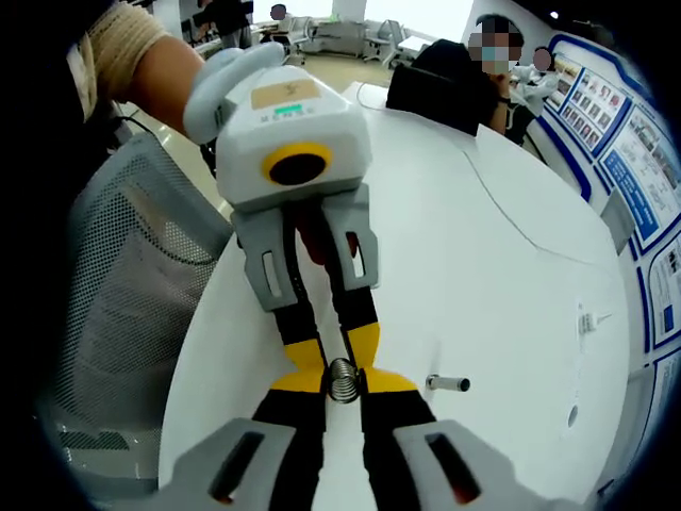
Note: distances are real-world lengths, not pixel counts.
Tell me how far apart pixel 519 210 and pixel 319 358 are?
0.42 meters

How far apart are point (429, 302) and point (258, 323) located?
6.91 inches

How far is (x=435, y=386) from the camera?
17.5cm

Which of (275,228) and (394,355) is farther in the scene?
(394,355)

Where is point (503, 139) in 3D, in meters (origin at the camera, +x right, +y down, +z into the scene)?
(0.447, -0.346, 0.440)

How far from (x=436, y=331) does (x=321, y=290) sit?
12.6cm

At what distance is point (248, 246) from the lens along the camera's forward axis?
12.1cm

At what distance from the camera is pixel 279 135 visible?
6.5 centimetres

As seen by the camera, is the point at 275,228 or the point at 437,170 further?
the point at 437,170

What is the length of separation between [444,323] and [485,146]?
0.44 m

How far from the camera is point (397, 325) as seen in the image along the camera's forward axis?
0.21 meters

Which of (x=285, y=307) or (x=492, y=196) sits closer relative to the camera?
(x=285, y=307)

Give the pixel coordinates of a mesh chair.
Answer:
(129,267)

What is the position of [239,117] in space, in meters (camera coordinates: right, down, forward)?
(-0.037, -0.052, 0.061)

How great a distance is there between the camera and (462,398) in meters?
0.18

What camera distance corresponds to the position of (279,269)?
0.12 m

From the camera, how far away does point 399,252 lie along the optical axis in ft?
0.81

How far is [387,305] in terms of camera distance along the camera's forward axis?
220 mm
